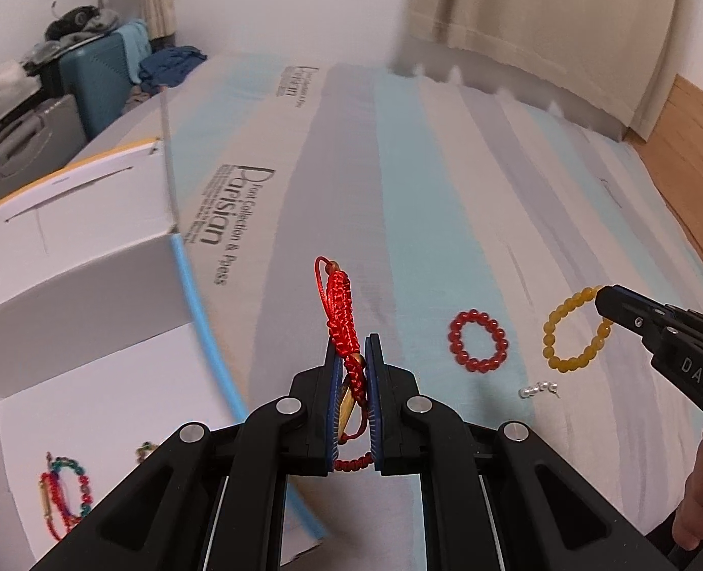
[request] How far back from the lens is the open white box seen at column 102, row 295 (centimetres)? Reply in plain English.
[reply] The open white box seen at column 102, row 295 is at a depth of 19.9 cm.
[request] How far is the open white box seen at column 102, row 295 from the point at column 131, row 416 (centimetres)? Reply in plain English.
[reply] Straight-line distance, the open white box seen at column 102, row 295 to the point at column 131, row 416: 11.4 cm.
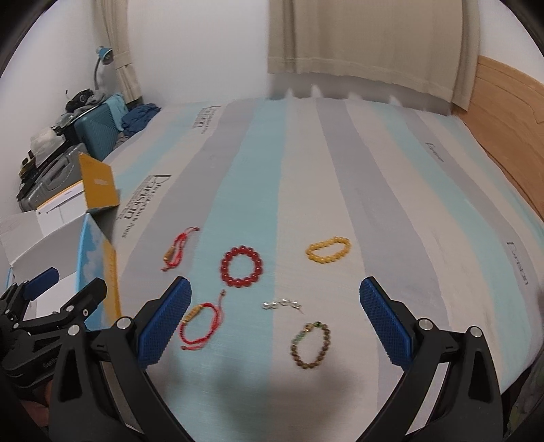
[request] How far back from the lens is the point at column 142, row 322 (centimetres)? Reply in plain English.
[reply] The point at column 142, row 322 is at a depth of 6.4 cm.
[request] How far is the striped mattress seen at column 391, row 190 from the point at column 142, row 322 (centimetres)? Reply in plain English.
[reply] Straight-line distance, the striped mattress seen at column 391, row 190 to the point at column 142, row 322: 54.7 cm.
